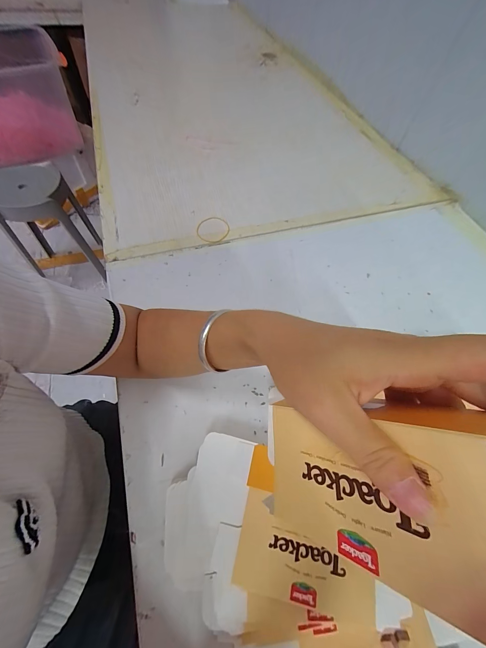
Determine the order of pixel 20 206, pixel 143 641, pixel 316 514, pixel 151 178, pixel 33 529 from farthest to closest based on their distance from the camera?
pixel 20 206 > pixel 151 178 > pixel 143 641 > pixel 33 529 > pixel 316 514

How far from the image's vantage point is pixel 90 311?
0.232 metres

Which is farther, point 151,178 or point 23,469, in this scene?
point 151,178

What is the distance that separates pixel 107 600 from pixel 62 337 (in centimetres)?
35.6

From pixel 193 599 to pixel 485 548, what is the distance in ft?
0.844

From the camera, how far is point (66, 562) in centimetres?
29.2

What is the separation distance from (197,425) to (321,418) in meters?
0.220

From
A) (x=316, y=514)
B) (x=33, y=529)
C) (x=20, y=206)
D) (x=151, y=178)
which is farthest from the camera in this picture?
(x=20, y=206)

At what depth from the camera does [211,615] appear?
0.216m

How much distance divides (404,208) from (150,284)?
52.1cm

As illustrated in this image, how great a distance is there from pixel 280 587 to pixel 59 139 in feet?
6.270

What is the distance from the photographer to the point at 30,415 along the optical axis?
0.218 m

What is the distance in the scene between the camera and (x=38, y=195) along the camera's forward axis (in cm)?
100.9

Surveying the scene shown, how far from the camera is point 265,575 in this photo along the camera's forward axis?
21.9 centimetres

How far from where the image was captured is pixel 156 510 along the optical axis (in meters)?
0.266

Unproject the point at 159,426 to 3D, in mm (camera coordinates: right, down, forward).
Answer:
(-97, 120, 305)

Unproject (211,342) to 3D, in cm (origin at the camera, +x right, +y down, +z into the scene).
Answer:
(-2.6, 1.4, 21.0)

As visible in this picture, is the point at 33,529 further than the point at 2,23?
No

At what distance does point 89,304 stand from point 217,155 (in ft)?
1.862

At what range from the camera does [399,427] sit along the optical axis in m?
0.113

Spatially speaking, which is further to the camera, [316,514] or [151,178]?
[151,178]

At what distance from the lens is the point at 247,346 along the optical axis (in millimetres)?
170

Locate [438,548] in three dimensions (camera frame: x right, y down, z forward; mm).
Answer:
(76, 88, 102)
